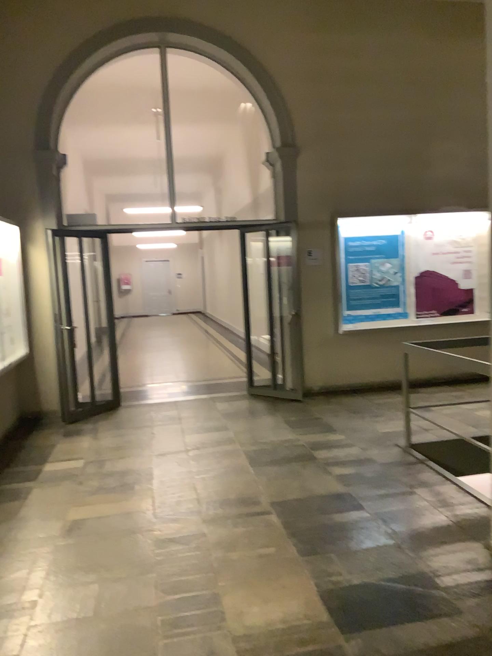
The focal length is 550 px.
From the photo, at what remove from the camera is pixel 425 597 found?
2557 mm

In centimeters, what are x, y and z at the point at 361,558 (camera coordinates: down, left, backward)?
(127, -62, -293)

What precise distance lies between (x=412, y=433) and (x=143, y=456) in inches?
93.8

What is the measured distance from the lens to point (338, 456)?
14.8 feet

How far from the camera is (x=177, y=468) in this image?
4.39 metres

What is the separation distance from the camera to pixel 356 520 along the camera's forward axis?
337 cm

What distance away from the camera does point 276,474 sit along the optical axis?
420 centimetres

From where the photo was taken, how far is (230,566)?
115 inches

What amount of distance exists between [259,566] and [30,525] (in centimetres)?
158

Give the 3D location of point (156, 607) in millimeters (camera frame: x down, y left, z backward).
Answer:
(1360, 421, -2594)

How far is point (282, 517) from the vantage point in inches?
136

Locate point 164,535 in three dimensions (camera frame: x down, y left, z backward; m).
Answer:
(1.29, 0.49, -3.29)

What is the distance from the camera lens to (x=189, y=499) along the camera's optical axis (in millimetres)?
3793

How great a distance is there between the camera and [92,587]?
2.79 meters
